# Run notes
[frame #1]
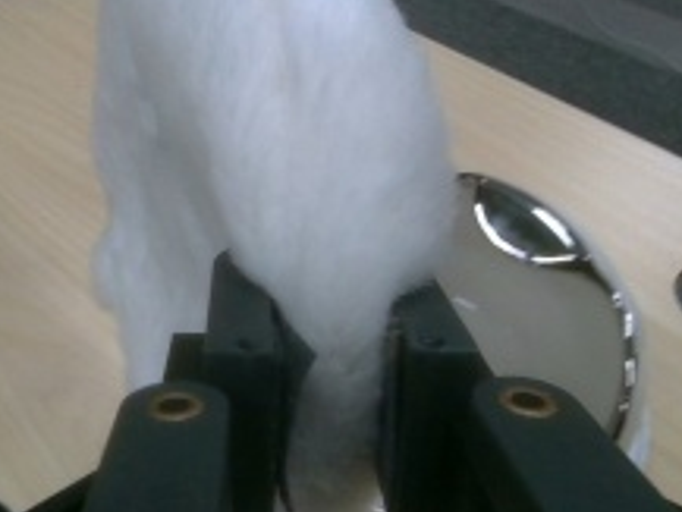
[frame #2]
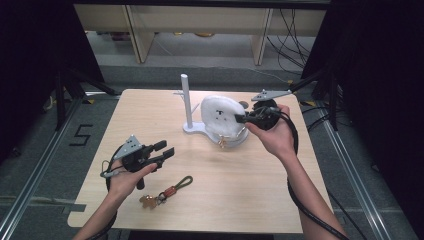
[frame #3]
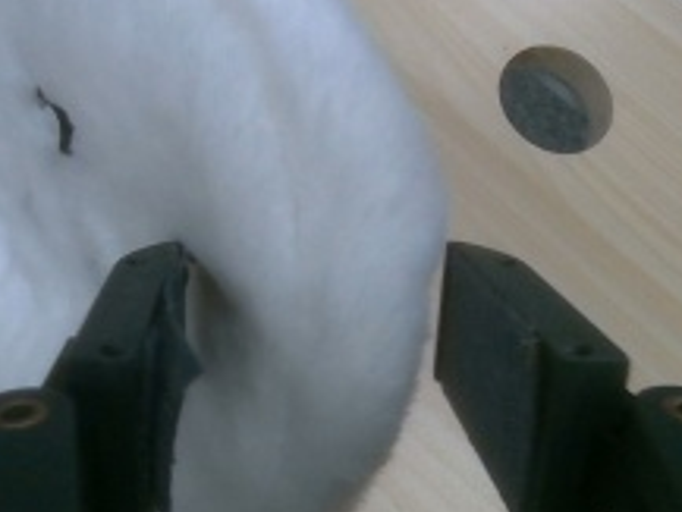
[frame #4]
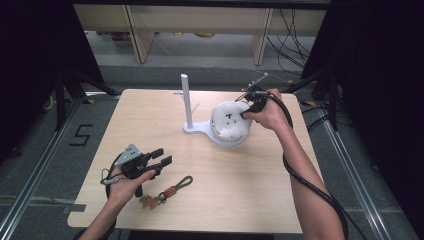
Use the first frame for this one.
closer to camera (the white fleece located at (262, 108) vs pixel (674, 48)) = The white fleece located at (262, 108).
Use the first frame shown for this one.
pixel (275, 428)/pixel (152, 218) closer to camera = Pixel (275, 428).
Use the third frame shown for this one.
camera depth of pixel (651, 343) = 27.8 cm.
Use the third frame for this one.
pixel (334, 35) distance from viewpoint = 9.3 cm.
